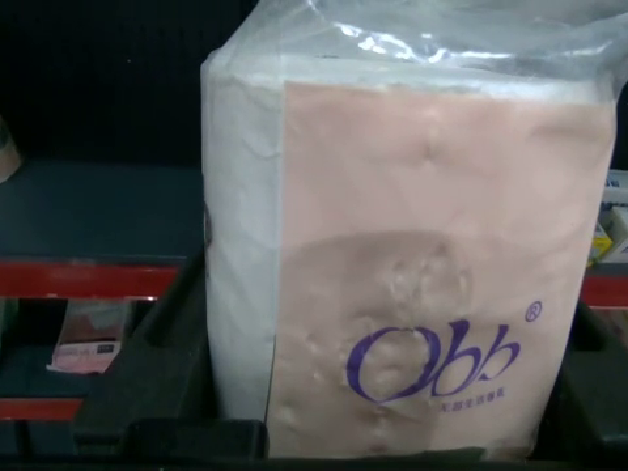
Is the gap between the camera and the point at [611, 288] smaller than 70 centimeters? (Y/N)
Y
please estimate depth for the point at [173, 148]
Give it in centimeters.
51.3 centimeters
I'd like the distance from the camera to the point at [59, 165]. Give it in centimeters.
50.1 centimeters
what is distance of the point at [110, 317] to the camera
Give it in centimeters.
81.2 centimeters
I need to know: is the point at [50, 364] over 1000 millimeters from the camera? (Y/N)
N
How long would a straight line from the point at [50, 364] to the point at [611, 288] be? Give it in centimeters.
86.1 centimeters
